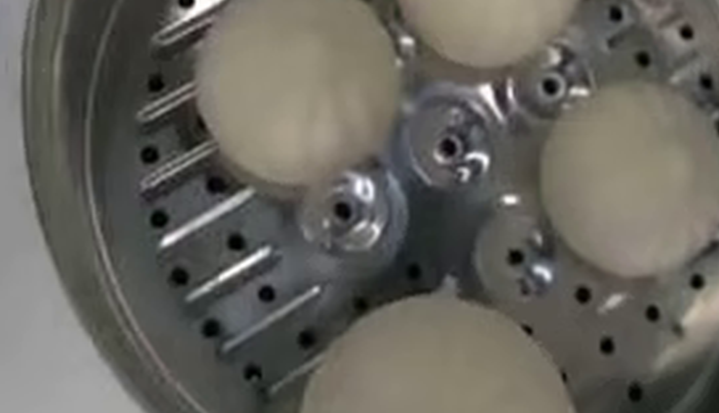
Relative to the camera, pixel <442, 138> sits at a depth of 36.1 cm.
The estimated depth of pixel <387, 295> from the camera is 35.0 cm.
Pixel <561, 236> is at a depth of 35.3 cm.
